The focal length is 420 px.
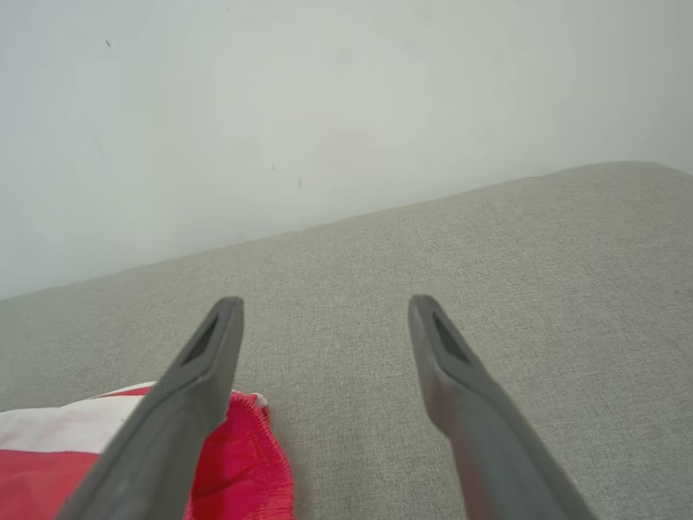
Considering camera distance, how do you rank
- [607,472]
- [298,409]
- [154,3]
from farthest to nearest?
[154,3] → [298,409] → [607,472]

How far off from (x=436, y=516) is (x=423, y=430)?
45 mm

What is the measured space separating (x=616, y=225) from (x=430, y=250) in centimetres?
16.3

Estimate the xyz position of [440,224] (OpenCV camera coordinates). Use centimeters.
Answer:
(9.4, -3.5, 42.0)

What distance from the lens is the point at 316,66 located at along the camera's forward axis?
1.716ft

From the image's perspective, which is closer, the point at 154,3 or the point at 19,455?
the point at 19,455

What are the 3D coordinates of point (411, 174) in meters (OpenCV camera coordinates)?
(0.094, -0.125, 0.607)

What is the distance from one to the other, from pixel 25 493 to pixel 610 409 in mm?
348

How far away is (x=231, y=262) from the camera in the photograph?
1.463 ft

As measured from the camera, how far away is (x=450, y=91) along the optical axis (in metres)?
0.544

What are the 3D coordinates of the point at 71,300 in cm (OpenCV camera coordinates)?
(-31.5, 4.6, 46.3)

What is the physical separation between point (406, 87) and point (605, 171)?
0.257 metres

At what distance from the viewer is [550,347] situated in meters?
0.268

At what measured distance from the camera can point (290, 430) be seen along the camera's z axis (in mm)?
257

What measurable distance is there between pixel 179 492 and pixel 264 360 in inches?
9.60

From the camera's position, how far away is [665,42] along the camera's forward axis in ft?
1.689

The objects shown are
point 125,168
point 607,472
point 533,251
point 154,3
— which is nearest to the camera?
point 607,472

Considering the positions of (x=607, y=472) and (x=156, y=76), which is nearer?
(x=607, y=472)

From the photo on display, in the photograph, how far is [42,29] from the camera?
48.9 centimetres

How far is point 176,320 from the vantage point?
1.211 feet

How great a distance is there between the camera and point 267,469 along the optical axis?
20.5cm

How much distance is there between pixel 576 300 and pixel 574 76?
384 mm

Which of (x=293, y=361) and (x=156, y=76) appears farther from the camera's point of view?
(x=156, y=76)
